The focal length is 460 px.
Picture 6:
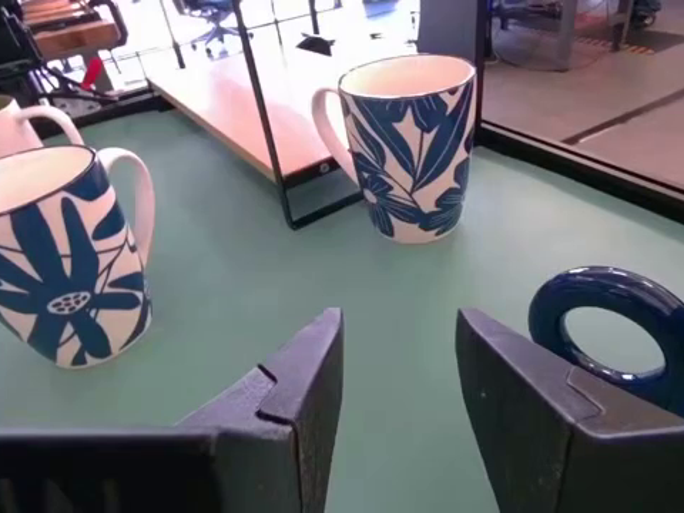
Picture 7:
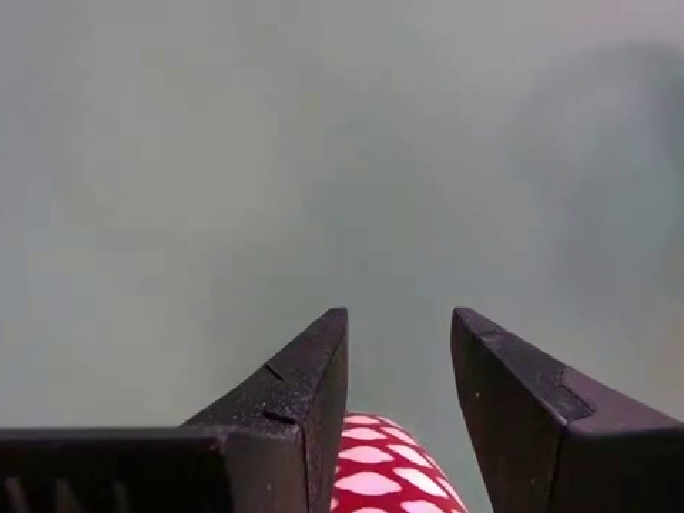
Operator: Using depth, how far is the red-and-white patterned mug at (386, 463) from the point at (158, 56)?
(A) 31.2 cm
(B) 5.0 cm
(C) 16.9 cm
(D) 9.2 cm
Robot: C
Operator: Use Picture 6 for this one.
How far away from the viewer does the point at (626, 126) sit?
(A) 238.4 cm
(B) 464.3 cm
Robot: A
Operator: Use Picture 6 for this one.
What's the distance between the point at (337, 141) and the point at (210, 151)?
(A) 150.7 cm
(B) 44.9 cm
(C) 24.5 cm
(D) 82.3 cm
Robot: C
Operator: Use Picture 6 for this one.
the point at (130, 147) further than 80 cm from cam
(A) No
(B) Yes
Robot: A
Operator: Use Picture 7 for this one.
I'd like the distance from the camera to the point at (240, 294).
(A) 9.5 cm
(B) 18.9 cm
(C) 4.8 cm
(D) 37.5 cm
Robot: B
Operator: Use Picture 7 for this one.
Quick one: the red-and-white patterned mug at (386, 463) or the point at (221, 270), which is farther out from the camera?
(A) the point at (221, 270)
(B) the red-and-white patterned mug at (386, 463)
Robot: A
